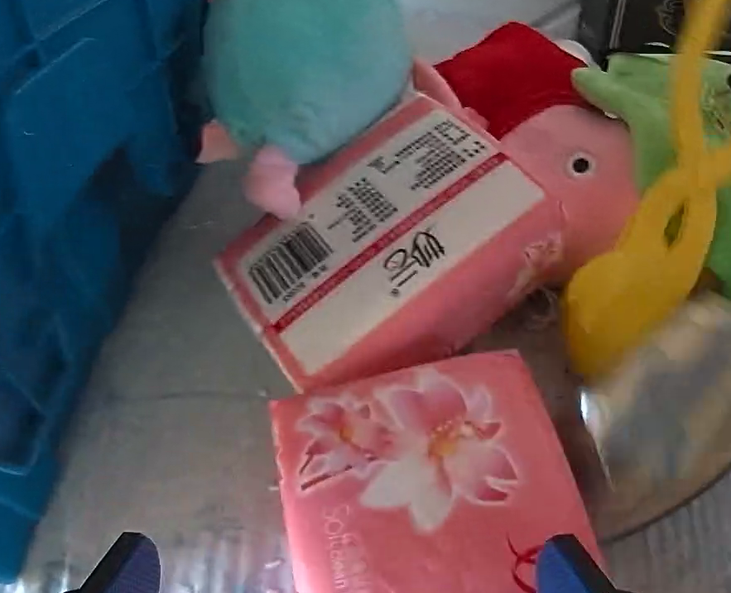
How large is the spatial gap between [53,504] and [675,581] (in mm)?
280

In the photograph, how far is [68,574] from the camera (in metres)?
0.168

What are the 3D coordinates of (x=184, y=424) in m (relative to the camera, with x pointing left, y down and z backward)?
(0.083, 0.056, -0.217)

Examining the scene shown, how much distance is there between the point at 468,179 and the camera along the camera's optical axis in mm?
180

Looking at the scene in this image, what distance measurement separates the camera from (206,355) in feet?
0.793

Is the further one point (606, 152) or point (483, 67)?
point (483, 67)

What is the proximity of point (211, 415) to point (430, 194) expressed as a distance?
135 mm

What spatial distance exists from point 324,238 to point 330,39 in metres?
0.075

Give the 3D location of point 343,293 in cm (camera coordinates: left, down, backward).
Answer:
(0.8, -0.1, -17.6)

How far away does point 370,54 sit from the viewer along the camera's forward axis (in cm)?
17.7

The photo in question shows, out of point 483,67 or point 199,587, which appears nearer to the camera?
point 199,587

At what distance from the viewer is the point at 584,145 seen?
20.2 centimetres

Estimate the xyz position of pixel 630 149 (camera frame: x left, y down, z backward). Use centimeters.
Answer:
(-11.0, -6.7, -19.0)

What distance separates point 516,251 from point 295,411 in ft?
0.303

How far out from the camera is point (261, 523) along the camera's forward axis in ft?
0.615

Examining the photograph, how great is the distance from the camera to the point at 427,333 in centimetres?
17.4

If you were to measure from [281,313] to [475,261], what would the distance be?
70mm

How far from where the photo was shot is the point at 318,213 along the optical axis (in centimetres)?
19.0

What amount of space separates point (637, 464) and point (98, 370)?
24.8 cm

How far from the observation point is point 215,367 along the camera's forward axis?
0.776 ft

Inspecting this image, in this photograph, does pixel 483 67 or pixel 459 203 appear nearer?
pixel 459 203
